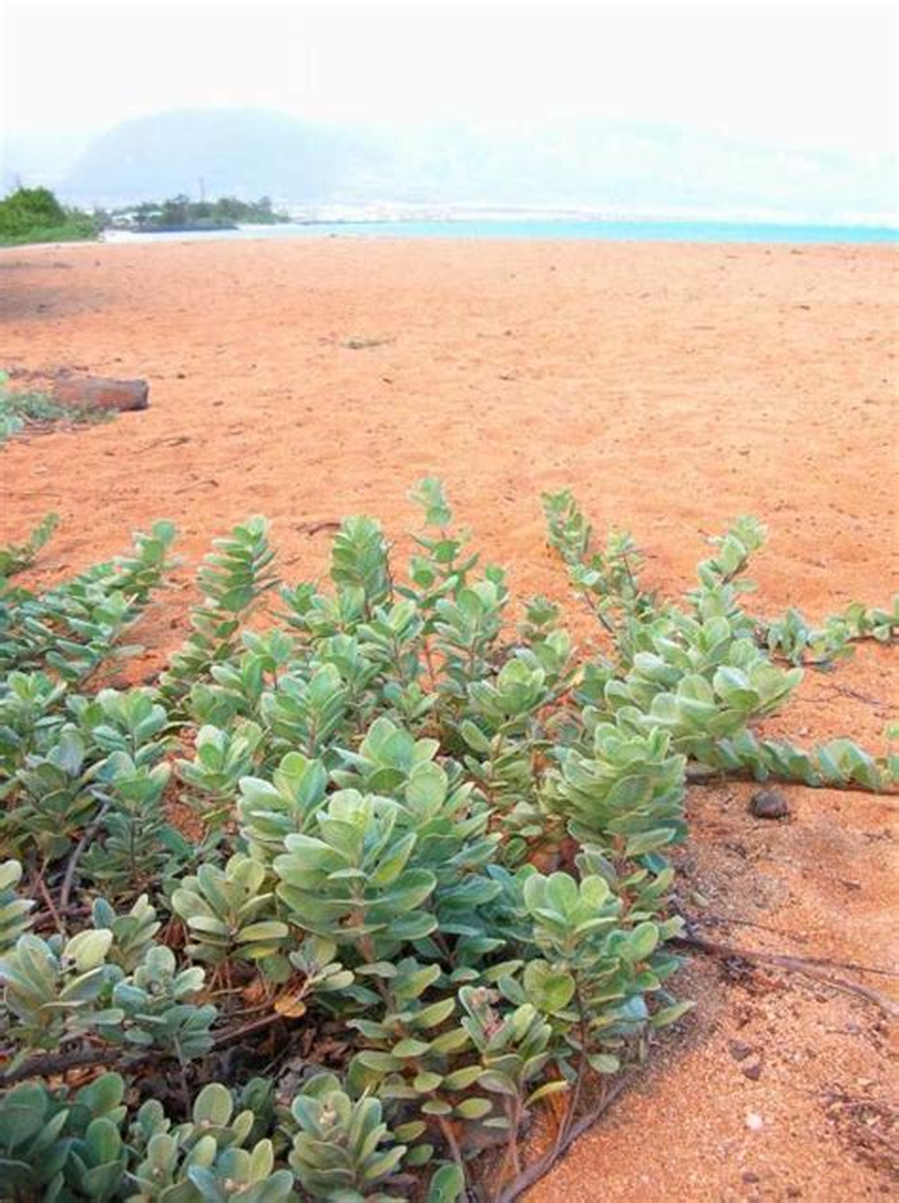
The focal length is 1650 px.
Ranking point (346, 902) and point (782, 847) by depth, the farther comes out as point (782, 847).
The vector from point (653, 786) to point (334, 898) has a length of 31 cm.
Relative to the camera, the branch at (78, 856) sits at a depth of 161 cm.
